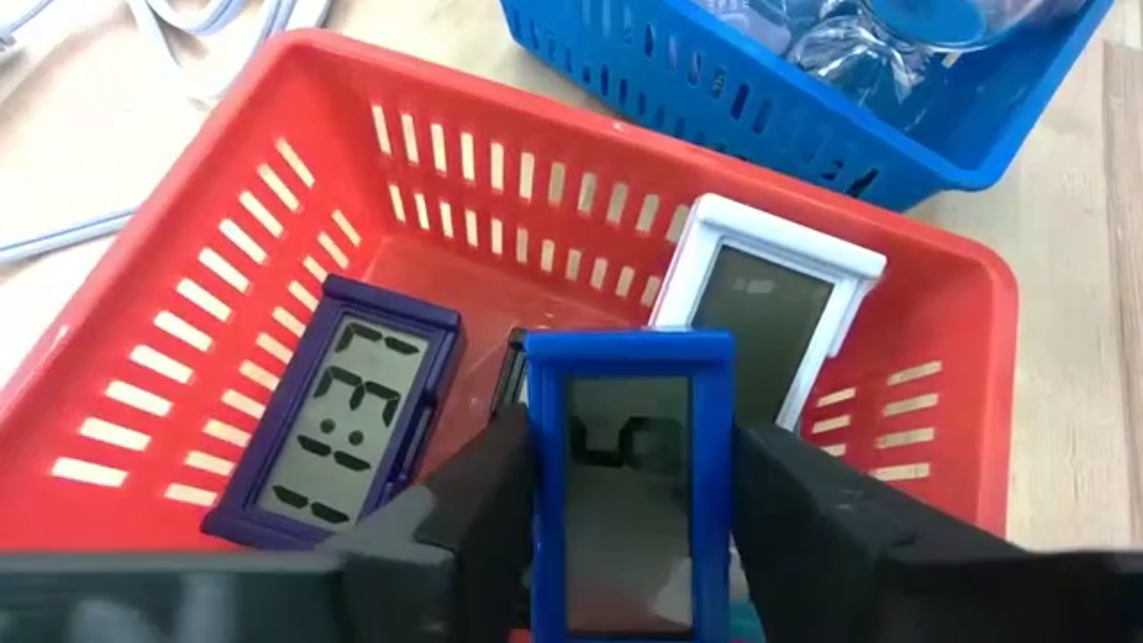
Input: To grab the blue clock @ (629, 386) from the side while staying clear of the purple clock @ (331, 458), approach from its left or right side, camera's view?
Output: right
Input: For someone facing the camera, would it be right to tell them the blue clock @ (629, 386) is on their left compared to the grey display @ (315, 490)?
Output: yes
